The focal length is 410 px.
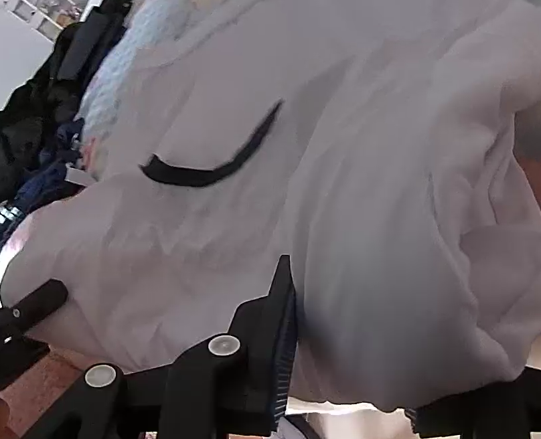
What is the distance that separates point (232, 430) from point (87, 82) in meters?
0.842

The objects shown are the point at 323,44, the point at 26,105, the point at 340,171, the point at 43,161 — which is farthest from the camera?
the point at 26,105

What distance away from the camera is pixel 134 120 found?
0.418 m

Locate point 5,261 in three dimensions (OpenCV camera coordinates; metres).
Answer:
(-0.362, 0.069, 0.472)

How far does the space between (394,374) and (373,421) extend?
0.626 meters

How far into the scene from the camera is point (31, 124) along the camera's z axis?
2.240ft

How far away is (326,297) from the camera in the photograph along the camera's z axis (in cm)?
8.8

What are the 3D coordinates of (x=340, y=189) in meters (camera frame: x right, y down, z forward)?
(0.015, -0.007, 0.090)

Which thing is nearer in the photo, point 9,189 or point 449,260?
point 449,260

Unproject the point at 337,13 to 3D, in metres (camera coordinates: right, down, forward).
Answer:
(0.041, -0.137, 0.246)

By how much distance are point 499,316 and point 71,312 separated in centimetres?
23.2

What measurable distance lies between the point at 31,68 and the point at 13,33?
0.951 feet

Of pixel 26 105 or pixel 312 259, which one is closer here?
pixel 312 259

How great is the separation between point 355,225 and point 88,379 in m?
0.064

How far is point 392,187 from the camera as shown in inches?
3.06

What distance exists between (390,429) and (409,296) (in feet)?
2.051

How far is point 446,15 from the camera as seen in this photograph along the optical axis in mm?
173

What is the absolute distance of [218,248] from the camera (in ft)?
0.662

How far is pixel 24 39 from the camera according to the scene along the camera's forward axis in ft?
7.162

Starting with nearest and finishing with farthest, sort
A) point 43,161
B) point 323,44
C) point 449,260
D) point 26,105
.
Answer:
point 449,260 < point 323,44 < point 43,161 < point 26,105

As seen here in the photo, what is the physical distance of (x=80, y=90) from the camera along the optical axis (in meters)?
0.753

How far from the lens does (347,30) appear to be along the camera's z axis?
0.229 meters

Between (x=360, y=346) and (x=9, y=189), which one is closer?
(x=360, y=346)
